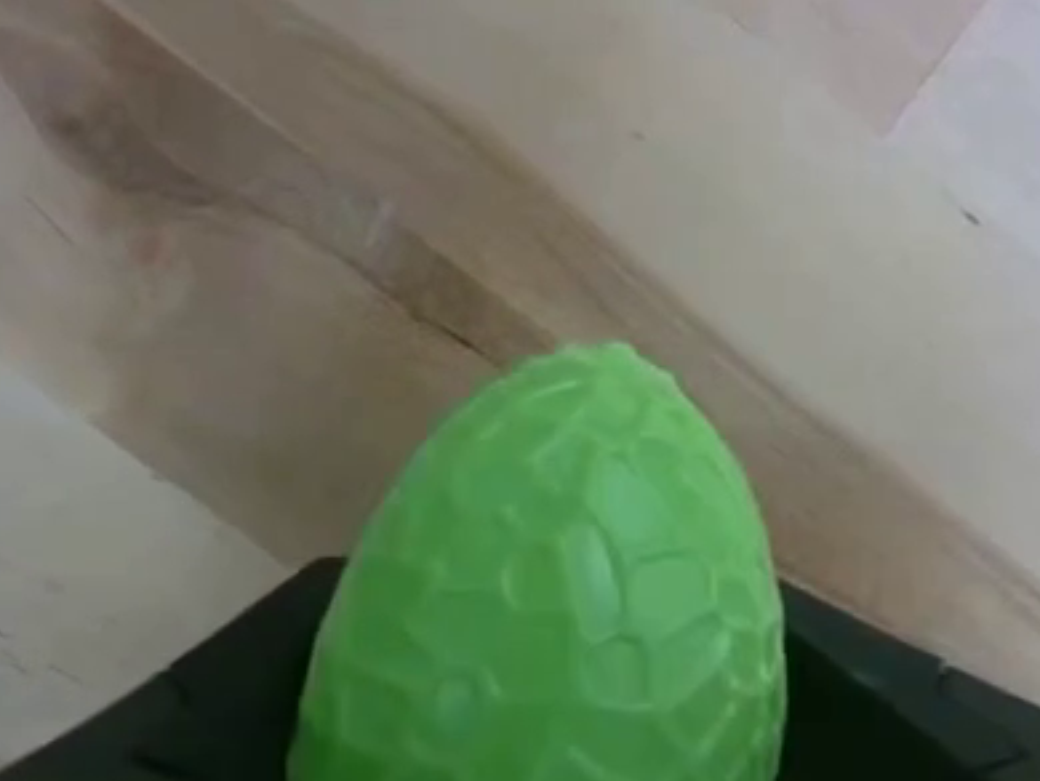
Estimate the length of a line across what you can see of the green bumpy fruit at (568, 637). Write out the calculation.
Real size ≈ 4.1 cm
Edge pixels: (318, 637), (780, 637)
Apparent size = 780 - 318 = 462 px
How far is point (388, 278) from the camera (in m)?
0.111
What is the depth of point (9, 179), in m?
0.110
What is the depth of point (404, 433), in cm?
11.2
